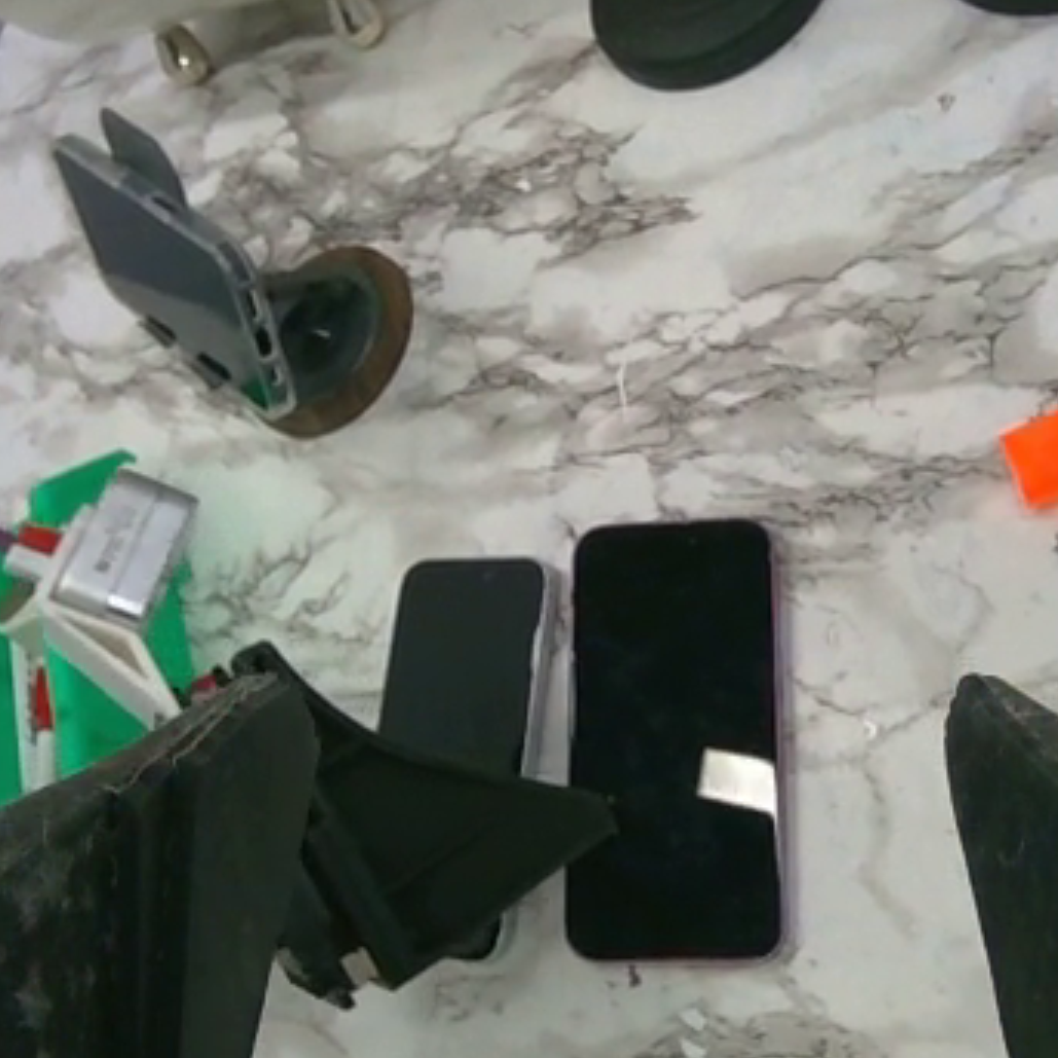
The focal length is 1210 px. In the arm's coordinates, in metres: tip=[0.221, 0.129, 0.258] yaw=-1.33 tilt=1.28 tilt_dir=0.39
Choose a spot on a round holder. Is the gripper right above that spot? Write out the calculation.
Round holder: at (677, 16)
Spot straight below the gripper: (1023, 888)
Error right in the picture ≈ -0.092 m
Error up in the picture ≈ 0.349 m
Picture right, in the arm's axes = (cos(yaw), sin(yaw)) = (cos(-1.33), sin(-1.33)) = (0.238, -0.971)
Picture up, in the arm's axes = (-sin(yaw), cos(yaw)) = (0.971, 0.238)
Move = error right × picture right + error up × picture up = -0.092 × (0.238, -0.971) + 0.349 × (0.971, 0.238) = (0.317, 0.172) m
New position = tip + move = (0.221, 0.129) + (0.317, 0.172) = (0.538, 0.301) m
Length of the move = √(0.317² + 0.172²) = 0.361 m
Lined up (within 0.02 m)? 0.361 ≥ 0.02, so no
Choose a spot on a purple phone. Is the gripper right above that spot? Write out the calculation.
Purple phone: at (677, 732)
Spot straight below the gripper: (1023, 888)
Error right in the picture ≈ -0.106 m
Error up in the picture ≈ 0.057 m
Picture right, in the arm's axes = (cos(yaw), sin(yaw)) = (cos(-1.33), sin(-1.33)) = (0.238, -0.971)
Picture up, in the arm's axes = (-sin(yaw), cos(yaw)) = (0.971, 0.238)
Move = error right × picture right + error up × picture up = -0.106 × (0.238, -0.971) + 0.057 × (0.971, 0.238) = (0.030, 0.116) m
New position = tip + move = (0.221, 0.129) + (0.030, 0.116) = (0.251, 0.245) m
Length of the move = √(0.030² + 0.116²) = 0.120 m
Lined up (within 0.02 m)? 0.120 ≥ 0.02, so no
